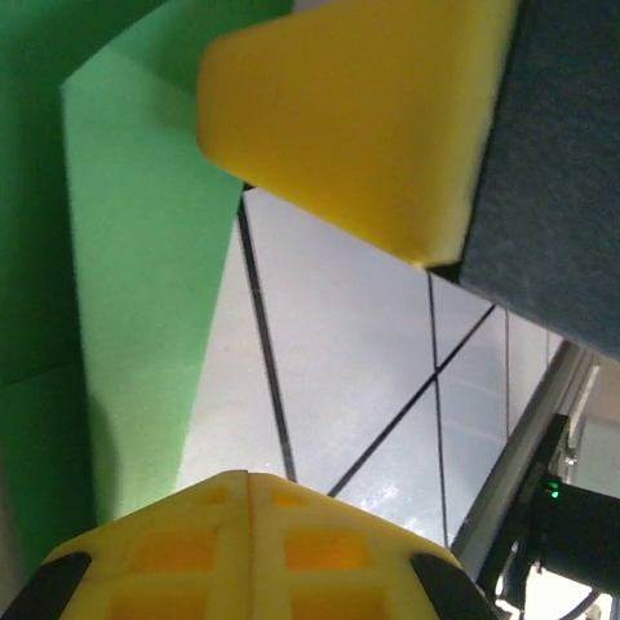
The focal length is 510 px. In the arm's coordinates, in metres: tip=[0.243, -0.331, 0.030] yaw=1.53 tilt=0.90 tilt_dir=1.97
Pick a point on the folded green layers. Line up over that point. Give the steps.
Folded green layers: pixel (134, 299)
Going straight down, the gripper lands at: (170, 469)
Error right in the picture ≈ -0.011 m
Error up in the picture ≈ 0.037 m
Picture right, in the arm's axes = (cos(yaw), sin(yaw)) = (cos(1.53), sin(1.53)) = (0.041, 0.999)
Picture up, in the arm's axes = (-sin(yaw), cos(yaw)) = (-0.999, 0.041)
Move = error right × picture right + error up × picture up = -0.011 × (0.041, 0.999) + 0.037 × (-0.999, 0.041) = (-0.037, -0.009) m
Goal = tip + move = (0.243, -0.331) + (-0.037, -0.009) = (0.206, -0.340) m
Length of the move = √((-0.037)² + (-0.009)²) = 0.038 m
Lined up to begin with (within 0.02 m)? 0.038 ≥ 0.02, so no
